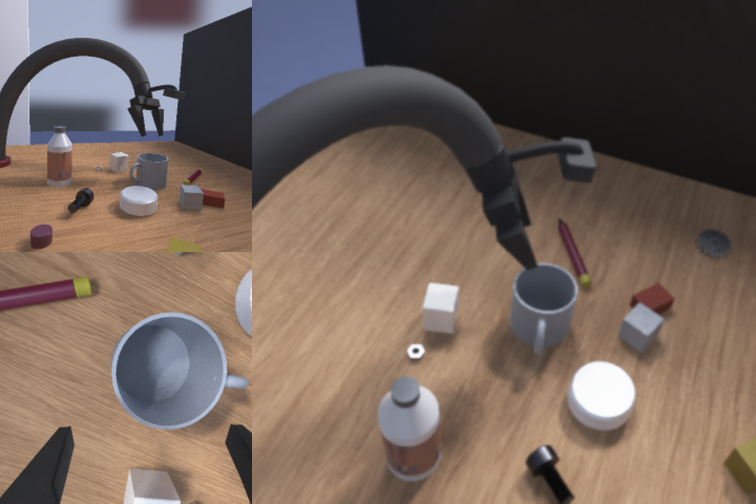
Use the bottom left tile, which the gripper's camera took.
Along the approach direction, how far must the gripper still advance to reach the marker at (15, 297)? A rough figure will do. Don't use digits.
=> fourteen centimetres
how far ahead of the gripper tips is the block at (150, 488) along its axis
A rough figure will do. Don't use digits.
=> five centimetres
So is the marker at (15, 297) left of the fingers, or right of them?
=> left
